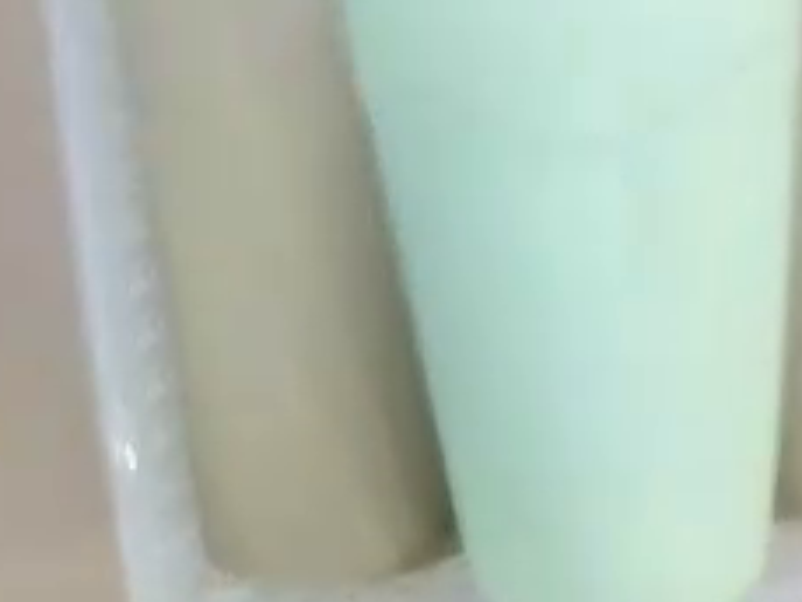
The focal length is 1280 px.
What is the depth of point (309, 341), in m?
0.261
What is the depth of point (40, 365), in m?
0.341
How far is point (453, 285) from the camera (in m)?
0.208
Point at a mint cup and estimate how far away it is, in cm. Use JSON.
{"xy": [579, 197], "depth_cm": 19.0}
